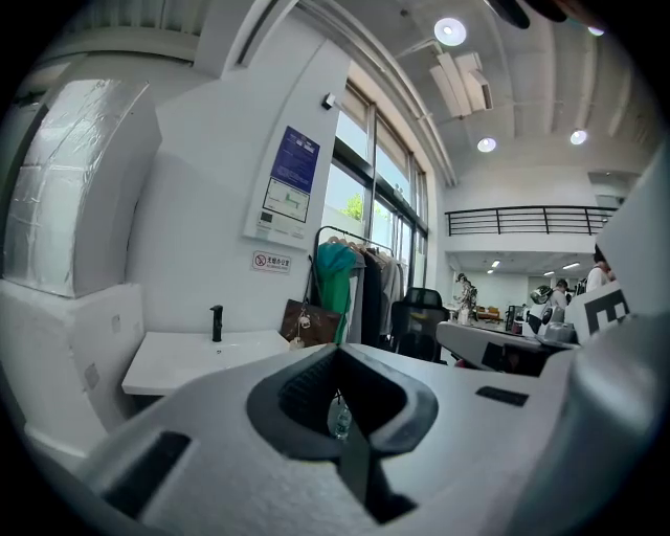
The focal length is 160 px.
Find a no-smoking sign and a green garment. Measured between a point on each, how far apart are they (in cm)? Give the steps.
No-smoking sign: pixel (264, 261), depth ≈ 88.8 cm
Green garment: pixel (336, 260), depth ≈ 110.3 cm
Gap in the image plane ≈ 43.0 cm
Depth gap = 110.3 − 88.8 = 21.5 cm
Distance = √(gap in the image plane² + depth gap²) = √(43.0² + 21.5²) = 48.1 cm
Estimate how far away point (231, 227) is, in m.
0.752
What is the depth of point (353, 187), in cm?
192.8
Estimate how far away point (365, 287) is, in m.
1.070
